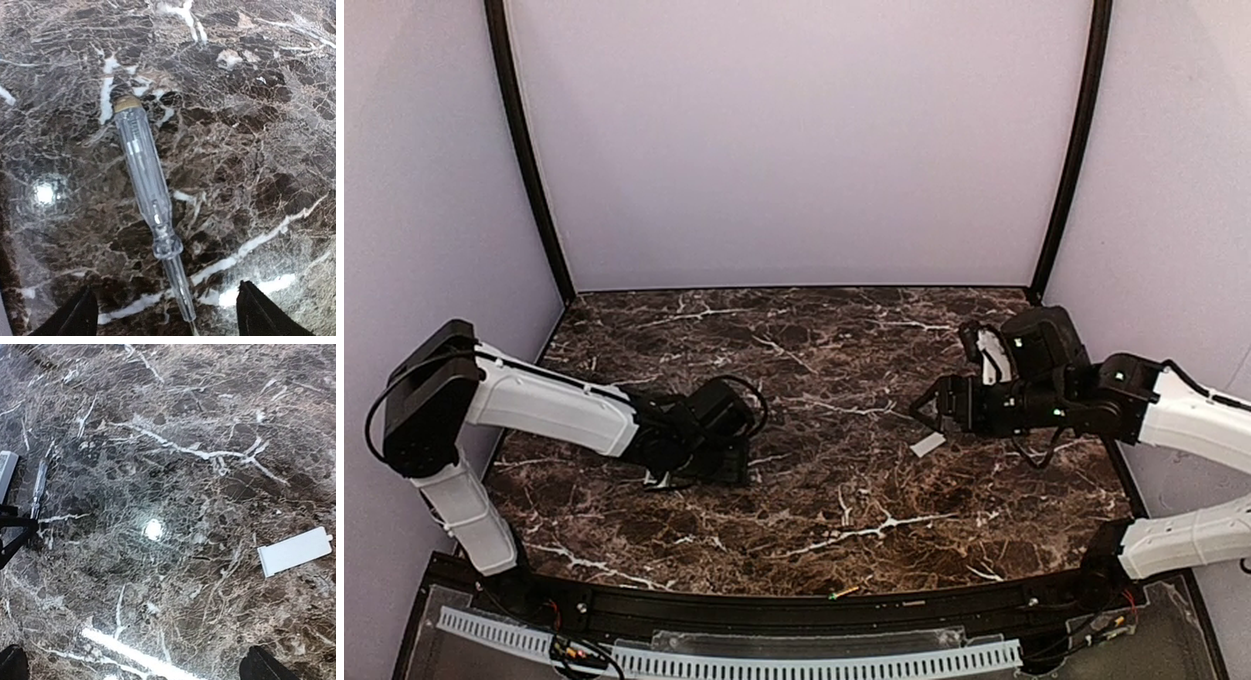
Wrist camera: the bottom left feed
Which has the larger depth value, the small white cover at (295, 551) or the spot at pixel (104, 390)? spot at pixel (104, 390)
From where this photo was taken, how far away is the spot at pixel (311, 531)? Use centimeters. 22.7
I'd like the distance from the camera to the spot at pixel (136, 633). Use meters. 0.268
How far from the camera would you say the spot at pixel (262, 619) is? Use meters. 0.227
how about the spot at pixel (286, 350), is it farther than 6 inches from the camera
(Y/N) Y
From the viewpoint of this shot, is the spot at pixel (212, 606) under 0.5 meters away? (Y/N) Y
